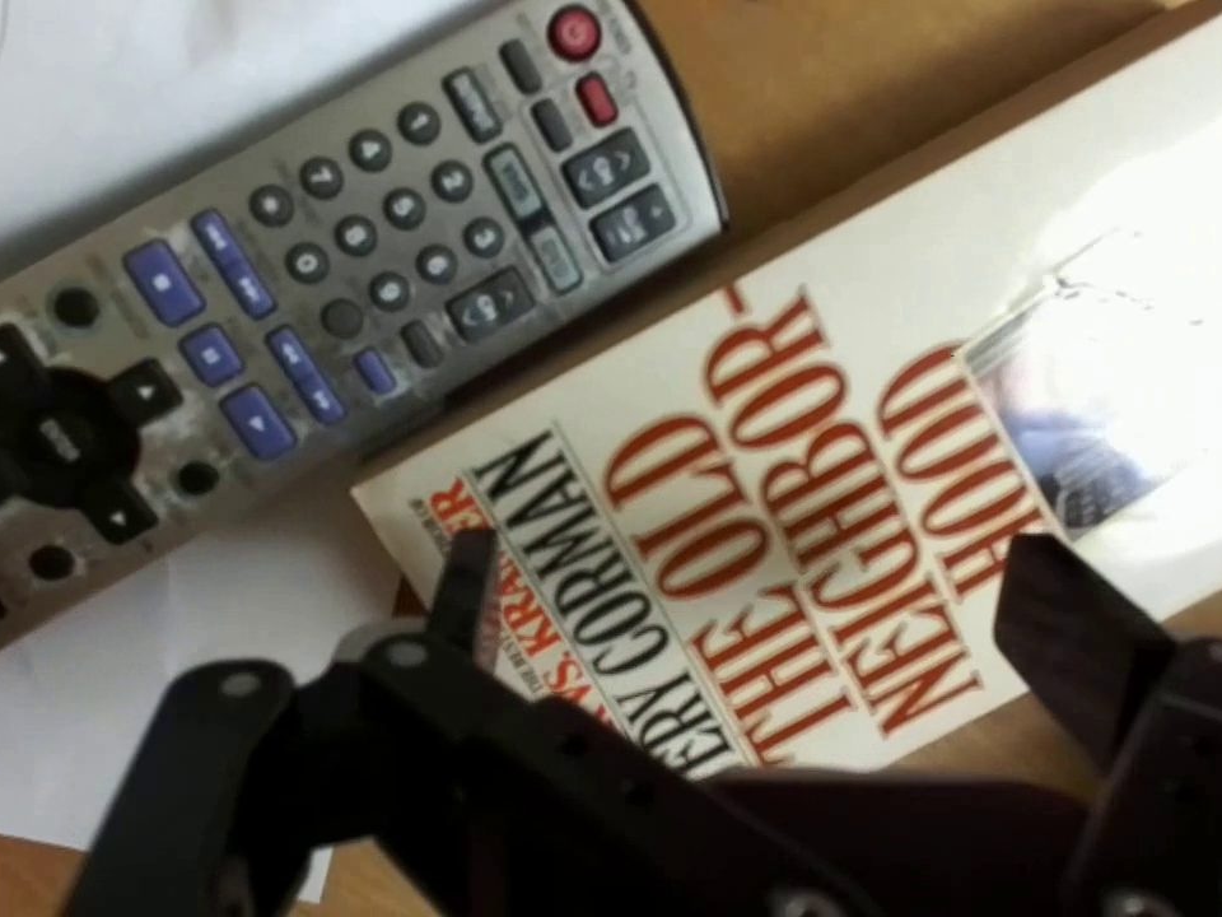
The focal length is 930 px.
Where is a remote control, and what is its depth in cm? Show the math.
Location: (250, 329)
Edges: (100, 227), (253, 502)
Apparent span = sqrt((253 - 100)^2 + (502 - 227)^2) = 315 px
Real span ≈ 5.0 cm
Distance = focal length * real span / apparent span = 930 * 5.0 / 315 = 14.8 cm
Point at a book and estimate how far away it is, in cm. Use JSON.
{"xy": [1041, 341], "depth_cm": 16.9}
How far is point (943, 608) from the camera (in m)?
0.183
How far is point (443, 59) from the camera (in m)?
0.151
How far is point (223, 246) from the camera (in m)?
0.150
